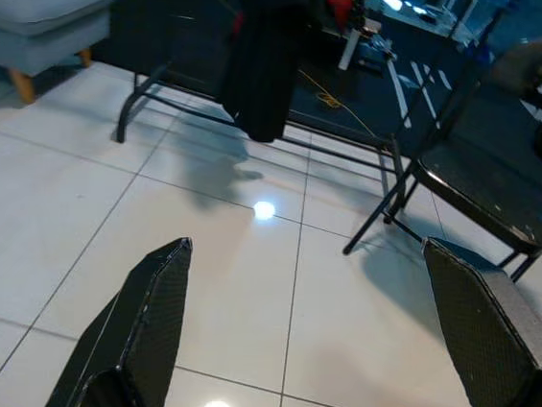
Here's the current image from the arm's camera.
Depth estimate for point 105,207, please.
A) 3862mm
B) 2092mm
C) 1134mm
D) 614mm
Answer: C
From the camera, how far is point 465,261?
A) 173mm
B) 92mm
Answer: B
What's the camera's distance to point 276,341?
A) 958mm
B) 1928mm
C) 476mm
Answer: A
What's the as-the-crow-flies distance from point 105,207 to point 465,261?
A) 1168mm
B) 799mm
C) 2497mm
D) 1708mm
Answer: A
